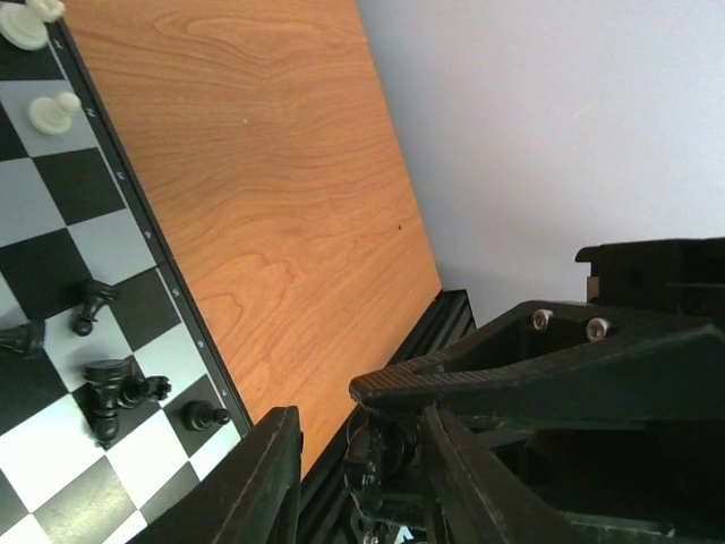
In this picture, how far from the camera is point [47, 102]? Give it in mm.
185 mm.
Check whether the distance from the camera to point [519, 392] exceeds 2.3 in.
Yes.
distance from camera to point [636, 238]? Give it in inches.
21.6 in.
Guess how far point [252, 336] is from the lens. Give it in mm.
297 mm.
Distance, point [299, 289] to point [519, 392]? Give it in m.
0.268 m.
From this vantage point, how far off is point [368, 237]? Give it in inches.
17.9 in.
